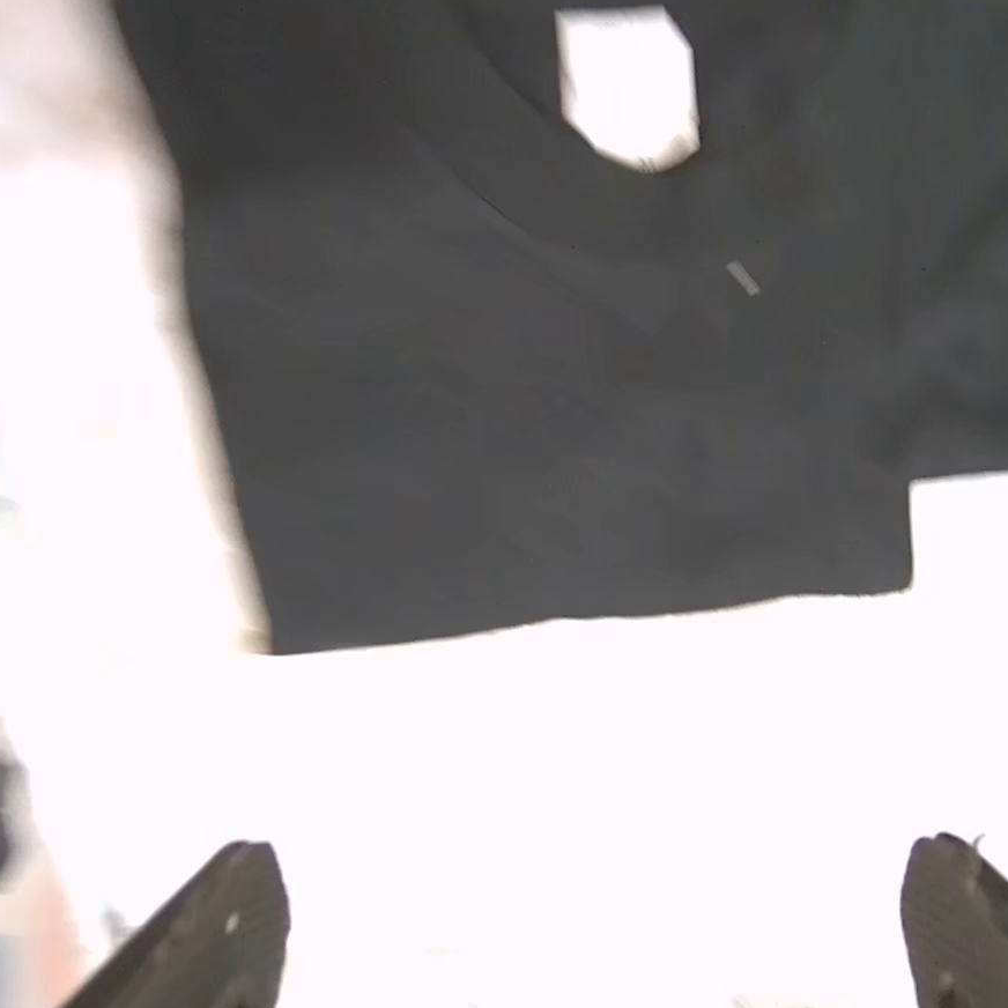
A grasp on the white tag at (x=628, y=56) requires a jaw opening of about 3.9 cm.
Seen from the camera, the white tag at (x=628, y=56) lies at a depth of 22.0 cm.
